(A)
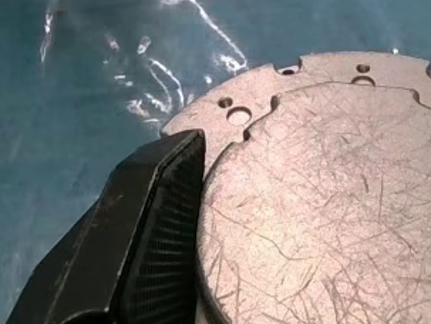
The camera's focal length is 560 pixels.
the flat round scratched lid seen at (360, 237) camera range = 8 cm
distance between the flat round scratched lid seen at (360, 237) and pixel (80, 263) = 4 cm
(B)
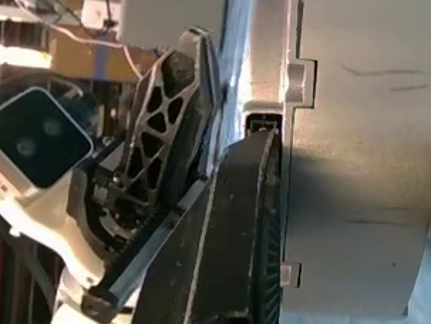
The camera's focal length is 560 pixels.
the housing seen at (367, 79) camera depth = 9 cm
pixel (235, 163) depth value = 8 cm
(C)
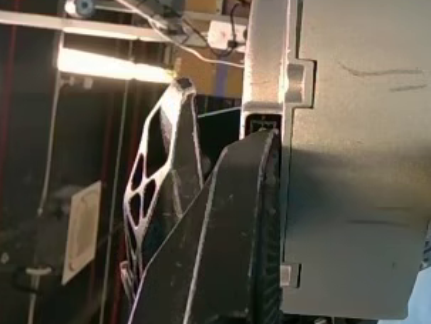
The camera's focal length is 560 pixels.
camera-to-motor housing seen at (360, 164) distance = 9 cm
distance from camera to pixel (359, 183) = 9 cm
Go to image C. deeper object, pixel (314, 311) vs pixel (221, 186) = pixel (314, 311)
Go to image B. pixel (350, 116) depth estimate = 9 cm
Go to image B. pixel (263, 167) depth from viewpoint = 8 cm
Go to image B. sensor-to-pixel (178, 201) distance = 24 cm
